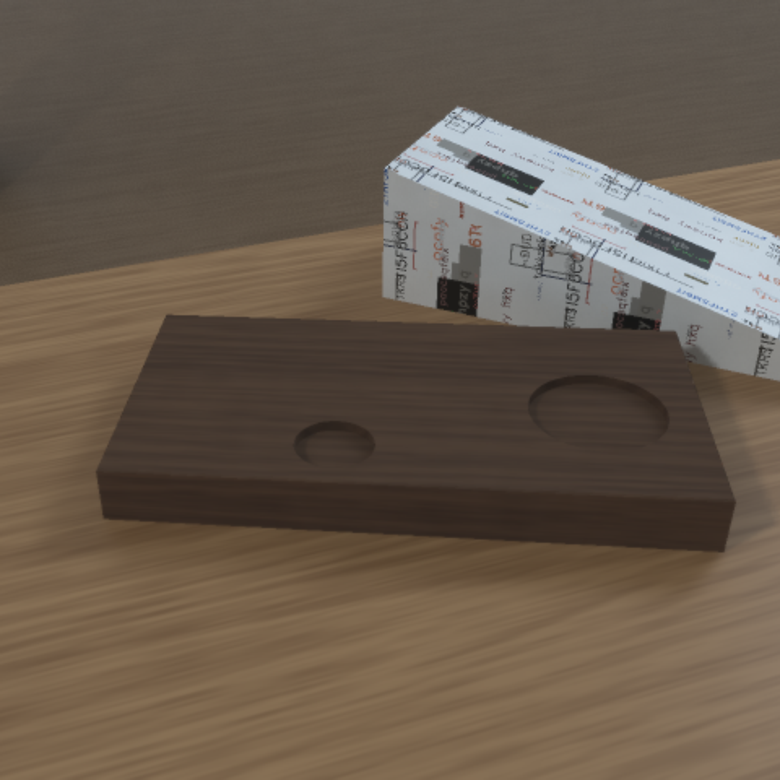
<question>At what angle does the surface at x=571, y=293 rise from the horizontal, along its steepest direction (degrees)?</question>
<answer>90°.</answer>
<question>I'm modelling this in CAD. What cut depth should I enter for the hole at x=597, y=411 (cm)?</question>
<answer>0.3 centimetres.</answer>
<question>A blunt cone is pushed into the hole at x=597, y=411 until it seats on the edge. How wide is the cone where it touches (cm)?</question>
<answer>4.1 centimetres.</answer>
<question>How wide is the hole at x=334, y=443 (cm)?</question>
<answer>2.4 centimetres.</answer>
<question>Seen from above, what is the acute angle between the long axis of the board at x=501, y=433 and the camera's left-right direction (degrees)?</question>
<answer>3°.</answer>
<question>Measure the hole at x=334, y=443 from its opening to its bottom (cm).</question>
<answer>0.3 centimetres.</answer>
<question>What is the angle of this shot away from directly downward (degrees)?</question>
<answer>57°.</answer>
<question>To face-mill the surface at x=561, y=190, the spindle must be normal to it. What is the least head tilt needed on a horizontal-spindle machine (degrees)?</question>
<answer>75°.</answer>
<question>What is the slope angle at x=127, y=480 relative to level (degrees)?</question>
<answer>88°.</answer>
